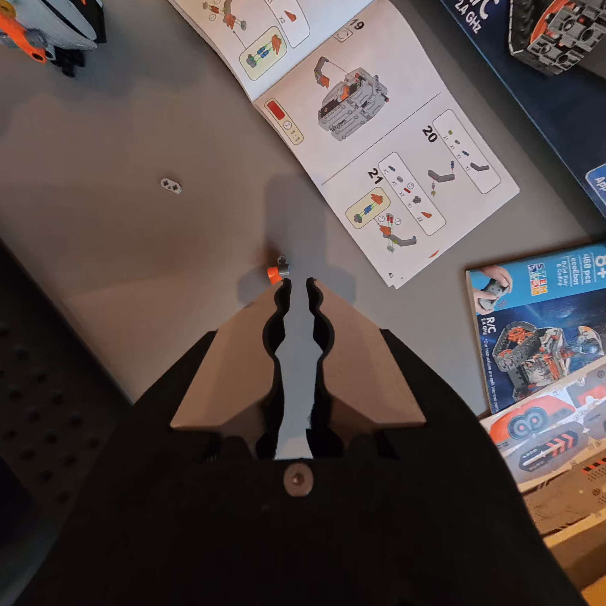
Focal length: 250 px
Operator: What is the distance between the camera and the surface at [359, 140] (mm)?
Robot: 196
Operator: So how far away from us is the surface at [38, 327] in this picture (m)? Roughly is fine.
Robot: 0.19
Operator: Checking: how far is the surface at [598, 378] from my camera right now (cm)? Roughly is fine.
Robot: 21
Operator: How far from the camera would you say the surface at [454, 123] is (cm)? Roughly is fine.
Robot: 20
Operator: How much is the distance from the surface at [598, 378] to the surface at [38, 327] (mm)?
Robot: 449
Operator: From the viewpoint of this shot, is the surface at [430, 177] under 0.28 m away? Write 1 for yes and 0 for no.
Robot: 1
